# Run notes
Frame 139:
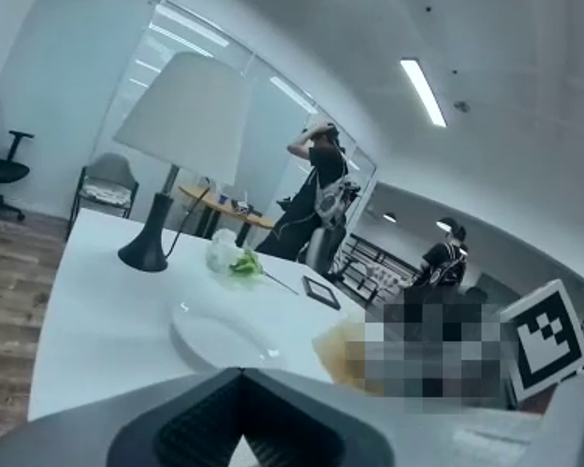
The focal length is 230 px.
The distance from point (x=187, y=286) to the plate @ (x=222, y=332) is 0.13 m.
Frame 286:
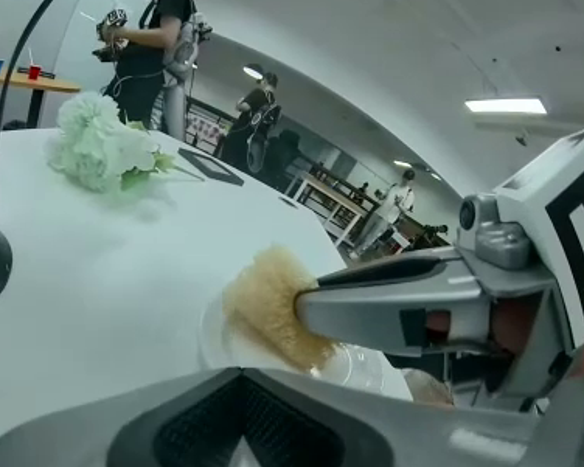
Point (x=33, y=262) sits 0.08 m from the camera.
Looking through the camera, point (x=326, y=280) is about 0.16 m away.
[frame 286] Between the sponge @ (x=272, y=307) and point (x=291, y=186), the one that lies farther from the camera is point (x=291, y=186).
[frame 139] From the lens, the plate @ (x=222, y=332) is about 0.30 m away.
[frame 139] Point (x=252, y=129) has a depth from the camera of 2.48 m.
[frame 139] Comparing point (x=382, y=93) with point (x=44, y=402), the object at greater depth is point (x=382, y=93).
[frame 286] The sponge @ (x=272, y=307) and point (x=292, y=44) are 3.44 m apart.
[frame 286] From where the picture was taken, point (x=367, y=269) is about 0.16 m away.
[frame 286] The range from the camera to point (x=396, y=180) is 3.91 m.
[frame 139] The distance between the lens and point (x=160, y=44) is 1.59 m.
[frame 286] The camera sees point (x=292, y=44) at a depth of 2.59 m.
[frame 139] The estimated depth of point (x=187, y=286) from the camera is 0.38 m.
